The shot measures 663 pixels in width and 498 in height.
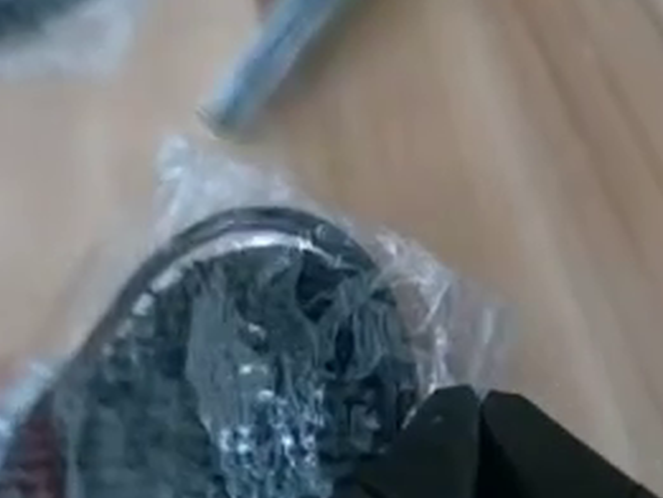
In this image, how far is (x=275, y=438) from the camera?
13.6cm

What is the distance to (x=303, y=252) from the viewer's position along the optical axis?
0.475 feet

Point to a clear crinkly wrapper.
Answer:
(229,387)

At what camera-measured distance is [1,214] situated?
204 millimetres

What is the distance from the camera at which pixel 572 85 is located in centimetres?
14.9

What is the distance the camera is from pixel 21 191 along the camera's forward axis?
0.205 meters

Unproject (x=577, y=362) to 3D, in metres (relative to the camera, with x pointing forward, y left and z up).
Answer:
(0.127, -0.039, -0.018)

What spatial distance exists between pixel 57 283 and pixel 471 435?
12.5 cm

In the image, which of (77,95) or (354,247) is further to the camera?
(77,95)

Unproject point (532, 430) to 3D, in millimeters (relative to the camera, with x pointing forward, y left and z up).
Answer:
(88, -22, -20)

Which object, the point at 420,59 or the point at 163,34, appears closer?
the point at 420,59

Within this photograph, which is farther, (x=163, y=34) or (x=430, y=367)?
(x=163, y=34)

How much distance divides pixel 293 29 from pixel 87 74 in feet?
0.215

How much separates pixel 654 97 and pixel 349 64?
0.064 m

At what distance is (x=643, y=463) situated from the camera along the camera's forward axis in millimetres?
116

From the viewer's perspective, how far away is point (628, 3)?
0.152m

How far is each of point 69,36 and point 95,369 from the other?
10.4cm

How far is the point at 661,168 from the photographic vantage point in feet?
0.443
